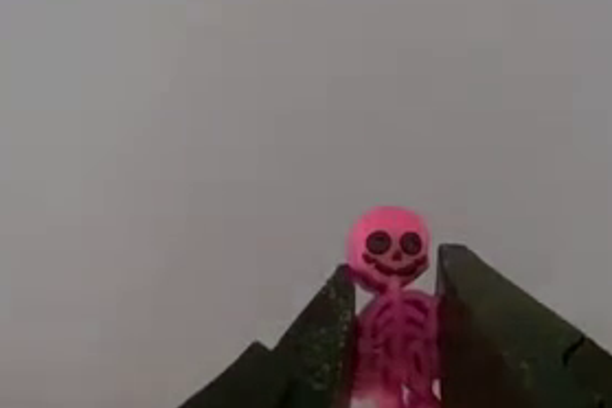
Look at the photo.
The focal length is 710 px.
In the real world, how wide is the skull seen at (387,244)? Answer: Approx. 1.2 centimeters
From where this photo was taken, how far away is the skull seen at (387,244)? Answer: Approx. 10.5 centimeters
